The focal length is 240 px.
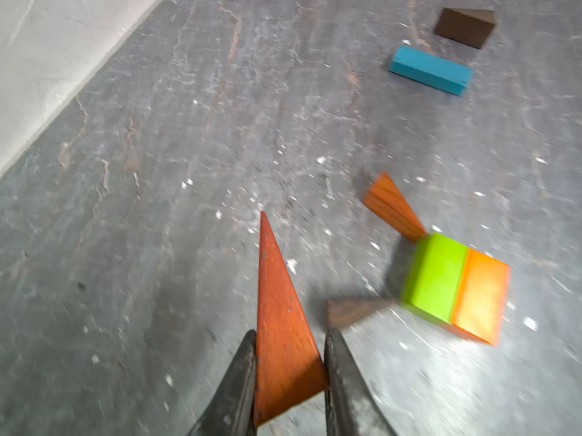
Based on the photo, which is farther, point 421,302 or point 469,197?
point 469,197

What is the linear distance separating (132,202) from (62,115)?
0.554 ft

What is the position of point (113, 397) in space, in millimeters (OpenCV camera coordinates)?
(-143, 135, 204)

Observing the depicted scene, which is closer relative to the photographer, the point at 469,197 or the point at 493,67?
the point at 469,197

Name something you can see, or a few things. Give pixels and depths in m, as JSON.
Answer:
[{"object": "dark brown block", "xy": [466, 27], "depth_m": 0.294}, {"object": "teal bar", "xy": [430, 71], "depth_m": 0.278}, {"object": "orange-brown wedge", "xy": [281, 313], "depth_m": 0.083}]

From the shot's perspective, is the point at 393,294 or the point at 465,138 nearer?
the point at 393,294

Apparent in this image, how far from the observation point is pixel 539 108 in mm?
270

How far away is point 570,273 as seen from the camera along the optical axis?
0.212 meters

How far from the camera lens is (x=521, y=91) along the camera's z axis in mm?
279

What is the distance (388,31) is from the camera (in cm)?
32.4

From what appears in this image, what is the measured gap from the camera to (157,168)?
10.71 inches

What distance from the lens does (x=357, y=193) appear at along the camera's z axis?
24.9cm

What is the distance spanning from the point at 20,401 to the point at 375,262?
0.316 m

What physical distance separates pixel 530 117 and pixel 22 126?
1.950 ft

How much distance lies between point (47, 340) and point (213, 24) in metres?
0.402

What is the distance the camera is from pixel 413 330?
20.6 centimetres

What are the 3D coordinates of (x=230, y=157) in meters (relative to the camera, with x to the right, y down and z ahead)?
(-0.068, -0.064, 0.271)

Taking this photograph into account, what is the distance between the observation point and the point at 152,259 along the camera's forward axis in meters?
0.239
